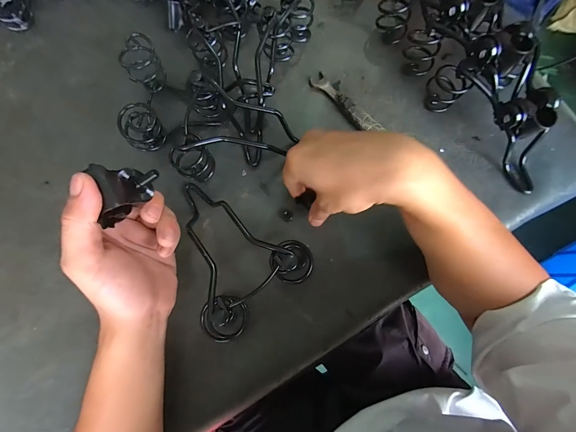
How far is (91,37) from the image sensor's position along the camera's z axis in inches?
15.76

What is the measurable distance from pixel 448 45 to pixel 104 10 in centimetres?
49.9

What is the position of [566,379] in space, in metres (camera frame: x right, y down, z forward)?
(0.197, 0.115, 0.196)

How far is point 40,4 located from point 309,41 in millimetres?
392

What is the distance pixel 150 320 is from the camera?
0.234m

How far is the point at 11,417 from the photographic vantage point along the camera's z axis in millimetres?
298

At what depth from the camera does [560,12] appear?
1066 millimetres

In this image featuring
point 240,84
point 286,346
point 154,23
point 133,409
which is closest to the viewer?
point 133,409

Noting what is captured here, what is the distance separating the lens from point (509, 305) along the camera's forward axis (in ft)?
0.873

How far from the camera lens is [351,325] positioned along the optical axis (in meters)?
0.320

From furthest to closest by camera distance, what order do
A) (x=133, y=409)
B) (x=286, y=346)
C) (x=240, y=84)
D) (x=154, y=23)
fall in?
(x=154, y=23)
(x=240, y=84)
(x=286, y=346)
(x=133, y=409)

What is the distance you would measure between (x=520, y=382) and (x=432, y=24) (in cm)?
37.9

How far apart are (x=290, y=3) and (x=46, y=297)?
45.6cm

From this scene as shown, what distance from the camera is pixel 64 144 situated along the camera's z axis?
367mm

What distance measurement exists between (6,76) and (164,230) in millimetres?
386

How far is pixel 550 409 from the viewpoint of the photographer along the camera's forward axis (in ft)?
0.636

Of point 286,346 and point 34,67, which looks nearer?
point 286,346

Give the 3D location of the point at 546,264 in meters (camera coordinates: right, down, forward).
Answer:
(0.915, 0.171, 0.980)

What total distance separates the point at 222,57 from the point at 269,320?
13.57 inches

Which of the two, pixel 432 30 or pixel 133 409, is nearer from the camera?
pixel 133 409

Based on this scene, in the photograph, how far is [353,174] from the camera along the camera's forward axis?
21.8 centimetres

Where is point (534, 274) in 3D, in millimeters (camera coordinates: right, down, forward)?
(233, 55, 262)

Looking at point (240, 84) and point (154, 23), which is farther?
point (154, 23)
